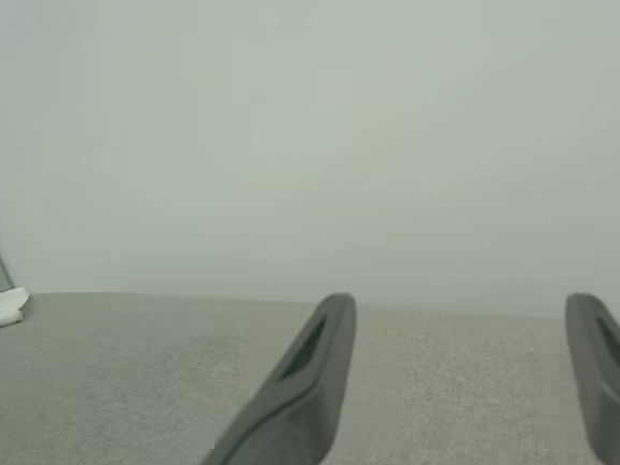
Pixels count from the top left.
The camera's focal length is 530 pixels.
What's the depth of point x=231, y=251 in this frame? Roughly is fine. Roughly 80 centimetres
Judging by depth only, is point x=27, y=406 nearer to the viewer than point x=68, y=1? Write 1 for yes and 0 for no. 1
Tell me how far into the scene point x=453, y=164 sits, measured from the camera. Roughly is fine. Roughly 60 centimetres
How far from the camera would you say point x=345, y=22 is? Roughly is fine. Roughly 61 centimetres
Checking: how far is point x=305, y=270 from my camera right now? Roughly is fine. Roughly 75 centimetres
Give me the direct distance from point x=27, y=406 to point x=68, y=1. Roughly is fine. Roughly 57 centimetres
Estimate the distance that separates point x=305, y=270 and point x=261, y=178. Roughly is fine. Roughly 13 centimetres
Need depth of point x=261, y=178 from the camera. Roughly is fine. Roughly 73 centimetres
